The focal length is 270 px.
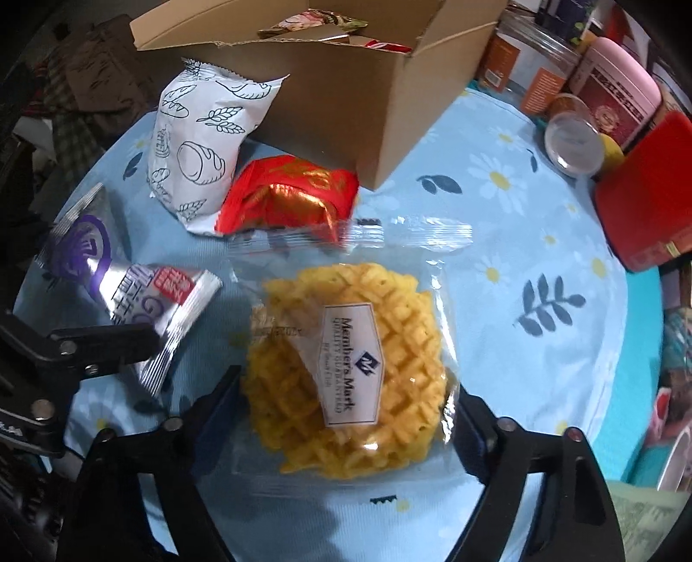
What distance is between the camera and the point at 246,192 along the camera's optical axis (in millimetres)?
111

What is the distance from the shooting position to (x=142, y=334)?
0.085m

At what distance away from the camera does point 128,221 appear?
13.8 cm

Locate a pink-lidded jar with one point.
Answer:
(614, 82)

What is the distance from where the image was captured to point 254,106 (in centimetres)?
9.1

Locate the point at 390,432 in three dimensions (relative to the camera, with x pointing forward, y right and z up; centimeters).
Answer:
(7.9, 1.6, -4.5)

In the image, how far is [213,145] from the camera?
3.76 inches

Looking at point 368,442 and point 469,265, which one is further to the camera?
point 469,265

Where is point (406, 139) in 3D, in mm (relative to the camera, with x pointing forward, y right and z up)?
(130, 37, 89)

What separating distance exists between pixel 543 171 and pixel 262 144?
0.722 ft

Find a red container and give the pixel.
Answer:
(645, 195)

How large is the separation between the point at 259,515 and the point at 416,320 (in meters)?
0.119

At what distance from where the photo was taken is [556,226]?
0.455 ft

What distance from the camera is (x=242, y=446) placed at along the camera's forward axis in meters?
0.102

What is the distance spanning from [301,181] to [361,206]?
4.2cm

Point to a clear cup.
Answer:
[573, 145]

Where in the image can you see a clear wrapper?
[346, 368]

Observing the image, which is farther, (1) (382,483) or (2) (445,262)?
(2) (445,262)

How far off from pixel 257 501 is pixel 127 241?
0.174 meters

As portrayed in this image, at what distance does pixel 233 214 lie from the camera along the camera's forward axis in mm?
113

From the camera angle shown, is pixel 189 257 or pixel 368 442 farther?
pixel 189 257
